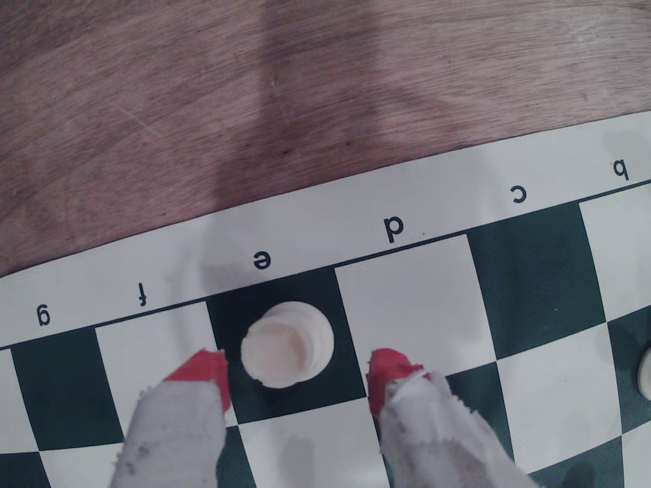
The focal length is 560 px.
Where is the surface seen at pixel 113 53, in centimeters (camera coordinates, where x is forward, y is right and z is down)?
(17.0, -7.3, -6.6)

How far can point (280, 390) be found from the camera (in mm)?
154

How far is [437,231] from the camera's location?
0.155 metres

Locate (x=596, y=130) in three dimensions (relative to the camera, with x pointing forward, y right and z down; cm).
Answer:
(15.4, 8.6, -3.6)

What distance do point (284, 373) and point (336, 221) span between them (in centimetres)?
5.2

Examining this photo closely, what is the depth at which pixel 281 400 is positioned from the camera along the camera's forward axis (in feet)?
0.503

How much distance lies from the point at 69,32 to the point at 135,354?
12.0cm

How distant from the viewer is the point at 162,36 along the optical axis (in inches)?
6.63

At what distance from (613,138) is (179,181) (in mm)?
137

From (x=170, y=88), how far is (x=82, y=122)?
3.3 centimetres

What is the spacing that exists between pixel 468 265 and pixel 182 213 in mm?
84

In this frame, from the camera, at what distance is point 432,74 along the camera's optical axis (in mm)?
160

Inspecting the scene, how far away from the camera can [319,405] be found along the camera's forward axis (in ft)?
0.500

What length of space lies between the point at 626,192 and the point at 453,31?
7.5 centimetres

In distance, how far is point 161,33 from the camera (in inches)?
6.65

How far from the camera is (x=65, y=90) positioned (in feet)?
0.557

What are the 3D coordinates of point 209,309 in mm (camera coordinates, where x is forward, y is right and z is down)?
(157, -33, 19)

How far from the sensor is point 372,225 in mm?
157
